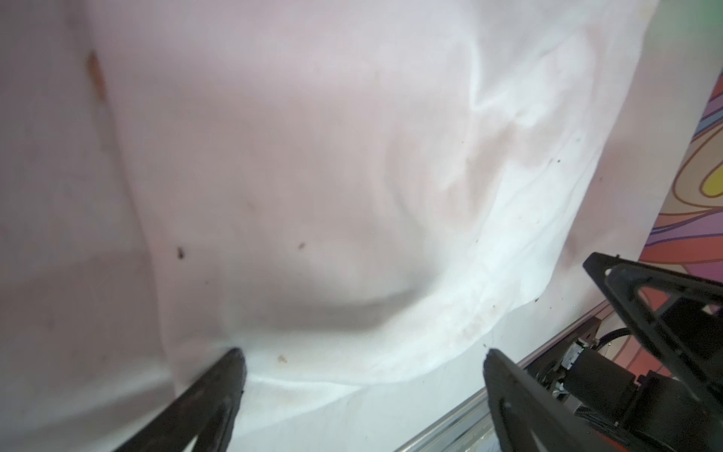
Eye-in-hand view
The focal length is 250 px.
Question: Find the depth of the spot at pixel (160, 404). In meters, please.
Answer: 0.09 meters

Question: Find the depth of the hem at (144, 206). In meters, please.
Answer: 0.07 meters

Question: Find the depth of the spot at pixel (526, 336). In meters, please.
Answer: 0.26 meters

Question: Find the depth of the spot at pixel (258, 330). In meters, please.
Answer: 0.10 meters

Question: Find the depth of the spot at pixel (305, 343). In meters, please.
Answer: 0.11 meters

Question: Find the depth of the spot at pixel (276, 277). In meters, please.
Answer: 0.10 meters

